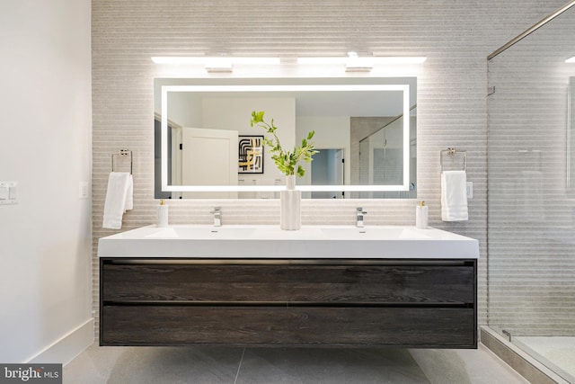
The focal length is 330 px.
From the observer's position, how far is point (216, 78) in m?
2.24

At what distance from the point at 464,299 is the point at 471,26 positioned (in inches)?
68.3

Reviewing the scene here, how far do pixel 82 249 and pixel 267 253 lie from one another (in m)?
1.33

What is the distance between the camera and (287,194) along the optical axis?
6.51ft

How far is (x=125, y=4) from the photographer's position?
7.23 feet

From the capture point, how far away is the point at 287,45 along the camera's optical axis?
2211mm

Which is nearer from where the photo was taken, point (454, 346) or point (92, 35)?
point (454, 346)

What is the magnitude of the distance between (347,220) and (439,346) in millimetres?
884

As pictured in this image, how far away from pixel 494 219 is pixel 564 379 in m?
0.91

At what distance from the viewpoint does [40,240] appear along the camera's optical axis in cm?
179

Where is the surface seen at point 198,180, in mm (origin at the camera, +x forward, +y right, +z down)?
(2242, -600, -78)

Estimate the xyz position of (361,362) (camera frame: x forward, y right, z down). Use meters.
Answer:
(1.94, 0.43, 0.99)

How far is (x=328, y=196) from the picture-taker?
7.32 feet

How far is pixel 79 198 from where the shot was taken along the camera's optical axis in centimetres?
210

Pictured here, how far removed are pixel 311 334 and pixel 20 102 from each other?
5.99 ft

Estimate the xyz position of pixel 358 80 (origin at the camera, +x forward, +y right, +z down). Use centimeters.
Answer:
(223, 48, -74)

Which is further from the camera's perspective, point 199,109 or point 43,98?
point 199,109

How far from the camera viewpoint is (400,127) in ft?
7.28

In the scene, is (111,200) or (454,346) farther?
(111,200)

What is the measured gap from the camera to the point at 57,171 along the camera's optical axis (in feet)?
6.28

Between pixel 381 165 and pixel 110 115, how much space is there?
1.83 m
